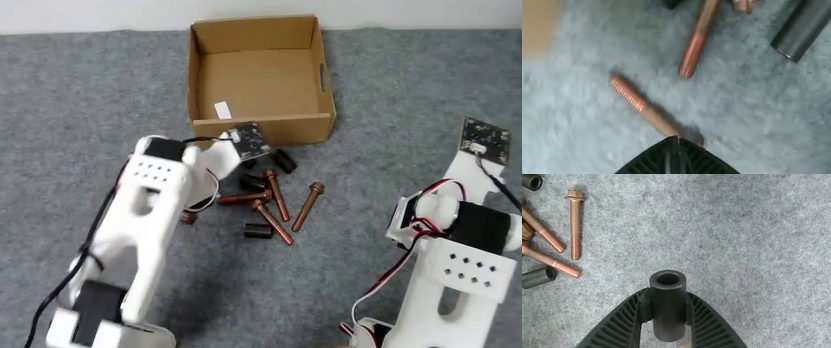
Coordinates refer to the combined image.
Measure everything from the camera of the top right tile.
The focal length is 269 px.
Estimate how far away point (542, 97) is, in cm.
18.5
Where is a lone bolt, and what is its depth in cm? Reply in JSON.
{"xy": [643, 110], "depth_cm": 16.8}
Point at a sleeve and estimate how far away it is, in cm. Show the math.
Pixel: (805, 25)
Edges: (791, 14), (818, 34)
Size in pixels = √((818 - 791)² + (34 - 14)²) = 34 px
Real size ≈ 1.7 cm
Distance from the camera = focal length · real size / size in pixels = 269 · 1.7 / 34 = 13.5 cm
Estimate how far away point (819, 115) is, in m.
0.164
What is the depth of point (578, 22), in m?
0.167
